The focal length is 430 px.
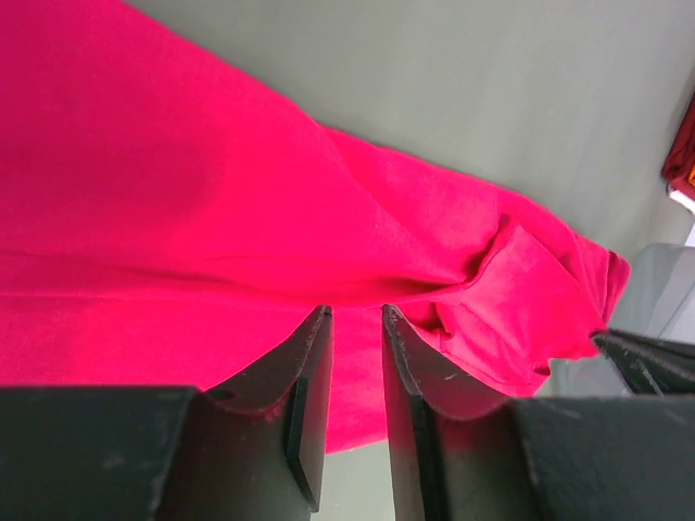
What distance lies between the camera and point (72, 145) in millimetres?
145

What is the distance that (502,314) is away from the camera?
1.168ft

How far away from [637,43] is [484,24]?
0.763ft

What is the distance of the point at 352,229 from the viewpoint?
0.24 meters

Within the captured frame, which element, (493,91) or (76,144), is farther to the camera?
(493,91)

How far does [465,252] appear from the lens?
309 mm

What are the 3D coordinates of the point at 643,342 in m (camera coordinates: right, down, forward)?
(0.240, 0.067, 0.347)

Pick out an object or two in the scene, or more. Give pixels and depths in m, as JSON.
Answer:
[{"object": "red shirt", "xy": [163, 195], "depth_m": 0.170}]

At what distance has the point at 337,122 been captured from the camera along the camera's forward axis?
0.21 metres

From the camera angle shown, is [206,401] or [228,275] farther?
[228,275]

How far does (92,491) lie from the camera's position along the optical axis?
3.0cm

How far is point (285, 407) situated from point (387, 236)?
0.20 m

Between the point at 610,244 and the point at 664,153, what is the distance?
0.450ft

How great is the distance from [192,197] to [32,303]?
0.07m

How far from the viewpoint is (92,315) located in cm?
16.8

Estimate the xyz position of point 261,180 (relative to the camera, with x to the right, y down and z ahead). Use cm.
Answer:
(-4.2, -3.7, 19.4)

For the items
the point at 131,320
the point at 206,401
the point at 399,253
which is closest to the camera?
the point at 206,401

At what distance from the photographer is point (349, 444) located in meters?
0.30
